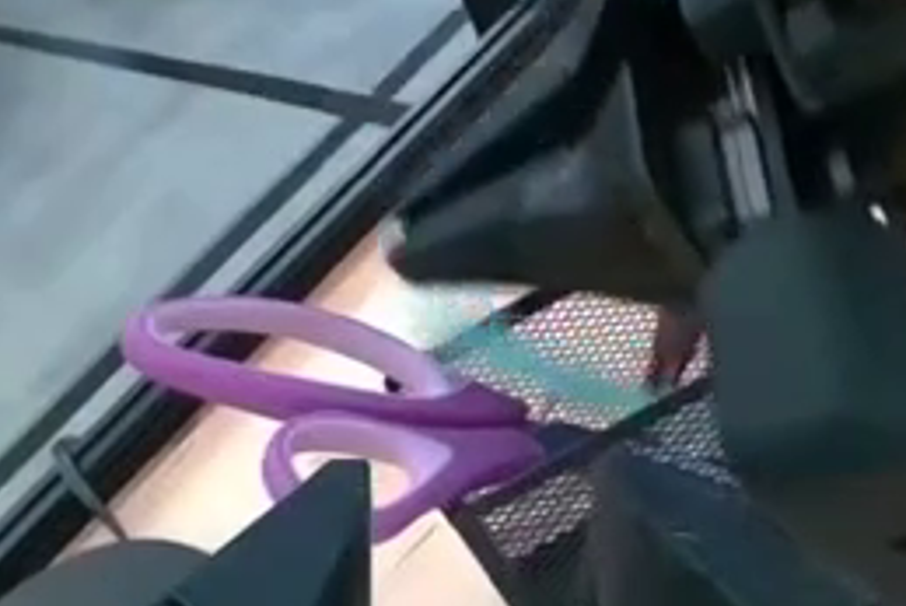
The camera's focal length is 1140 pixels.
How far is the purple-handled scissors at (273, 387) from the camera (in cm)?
25.6
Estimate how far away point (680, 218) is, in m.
0.187
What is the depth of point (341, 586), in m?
0.081
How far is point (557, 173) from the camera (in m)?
0.214
